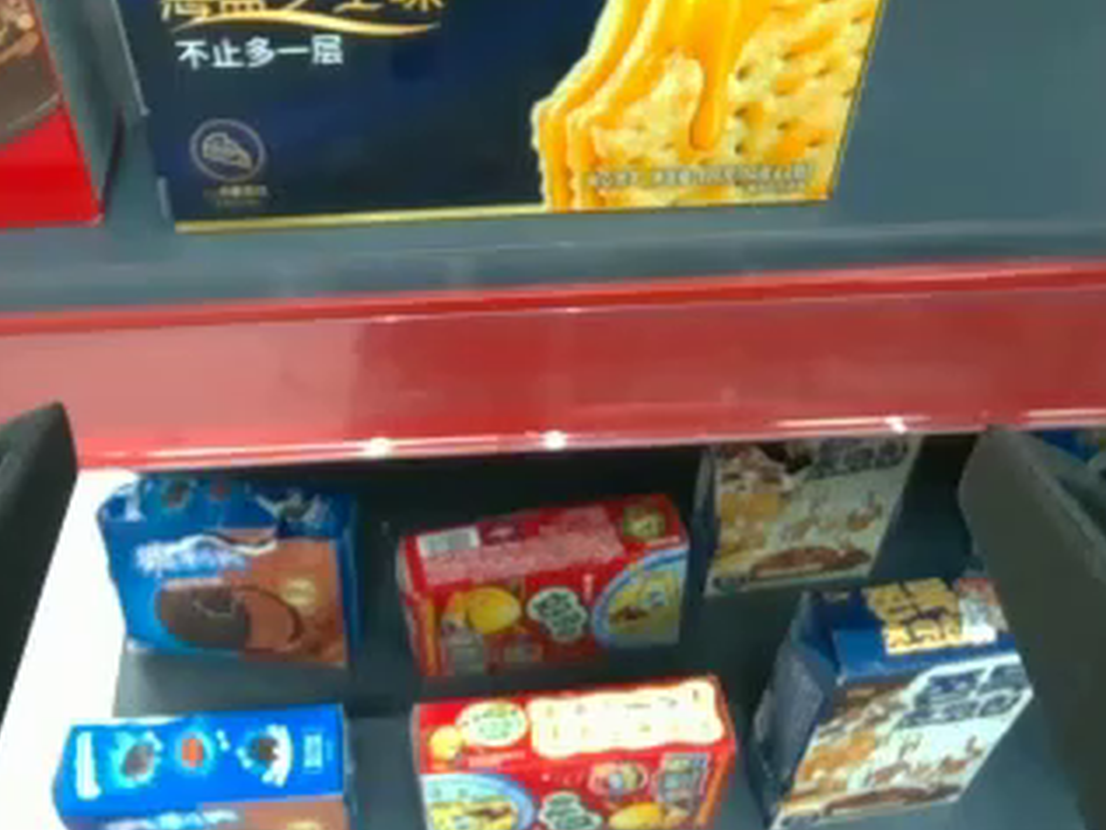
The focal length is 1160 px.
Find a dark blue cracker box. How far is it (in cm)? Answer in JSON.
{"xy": [197, 793], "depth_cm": 45.2}
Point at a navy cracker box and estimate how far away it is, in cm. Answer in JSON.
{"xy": [432, 47], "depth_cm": 19.5}
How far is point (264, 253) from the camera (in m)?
0.223
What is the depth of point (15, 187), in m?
0.226
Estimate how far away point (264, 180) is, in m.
0.218
